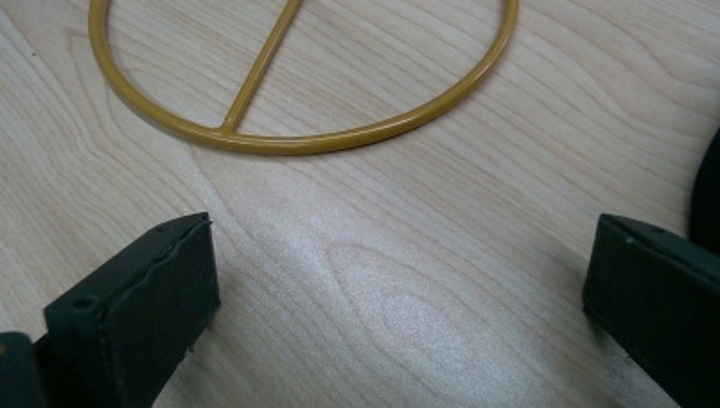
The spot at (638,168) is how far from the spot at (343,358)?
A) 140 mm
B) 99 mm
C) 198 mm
B
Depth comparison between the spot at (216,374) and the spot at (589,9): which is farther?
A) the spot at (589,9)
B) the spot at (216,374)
A
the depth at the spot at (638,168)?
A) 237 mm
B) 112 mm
B
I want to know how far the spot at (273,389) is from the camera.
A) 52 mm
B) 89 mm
B
